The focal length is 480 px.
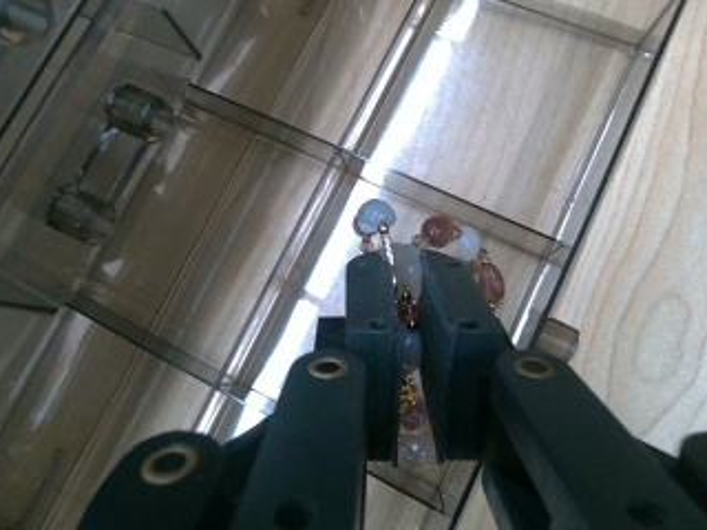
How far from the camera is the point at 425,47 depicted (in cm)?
15.7

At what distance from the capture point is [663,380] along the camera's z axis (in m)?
0.128

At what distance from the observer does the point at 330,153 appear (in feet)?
0.506

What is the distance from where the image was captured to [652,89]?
144 mm

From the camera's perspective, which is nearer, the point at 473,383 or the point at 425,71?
the point at 473,383

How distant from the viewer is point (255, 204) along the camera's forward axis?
0.506ft

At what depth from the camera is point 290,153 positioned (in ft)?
0.512

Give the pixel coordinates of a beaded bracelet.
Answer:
(414, 290)

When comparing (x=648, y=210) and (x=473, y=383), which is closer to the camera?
(x=473, y=383)

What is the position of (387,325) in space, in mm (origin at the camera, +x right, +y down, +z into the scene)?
(6, 10, 82)

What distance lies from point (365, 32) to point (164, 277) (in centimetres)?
10.6

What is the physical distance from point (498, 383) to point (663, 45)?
0.444ft

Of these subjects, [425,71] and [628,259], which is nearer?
[628,259]

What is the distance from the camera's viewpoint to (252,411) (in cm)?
14.1

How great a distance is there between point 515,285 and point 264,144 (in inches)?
3.59

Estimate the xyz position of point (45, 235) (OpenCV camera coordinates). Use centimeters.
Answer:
(-6.5, -0.6, 9.9)

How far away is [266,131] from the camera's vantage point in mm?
158

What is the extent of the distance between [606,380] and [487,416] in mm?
68
